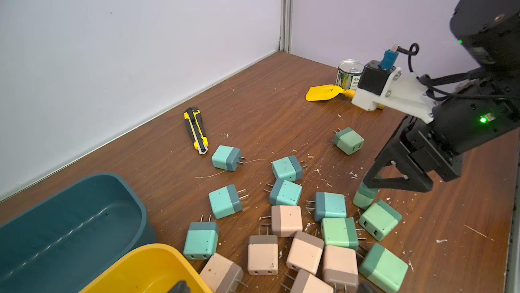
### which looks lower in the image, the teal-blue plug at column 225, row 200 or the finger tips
the finger tips

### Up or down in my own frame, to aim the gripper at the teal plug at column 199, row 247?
down

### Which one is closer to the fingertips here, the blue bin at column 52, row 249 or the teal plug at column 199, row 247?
teal plug

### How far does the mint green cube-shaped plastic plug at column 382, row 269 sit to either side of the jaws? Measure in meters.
right by 0.14

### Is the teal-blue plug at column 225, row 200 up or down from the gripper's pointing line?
down

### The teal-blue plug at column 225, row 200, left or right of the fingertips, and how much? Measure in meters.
left by 0.07

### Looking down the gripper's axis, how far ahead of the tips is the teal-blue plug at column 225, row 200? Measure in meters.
0.21

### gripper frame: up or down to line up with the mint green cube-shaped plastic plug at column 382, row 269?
down

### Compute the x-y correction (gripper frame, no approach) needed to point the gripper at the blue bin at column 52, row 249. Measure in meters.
left by 0.33, down by 0.16

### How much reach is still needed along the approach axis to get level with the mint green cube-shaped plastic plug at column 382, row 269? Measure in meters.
0.11

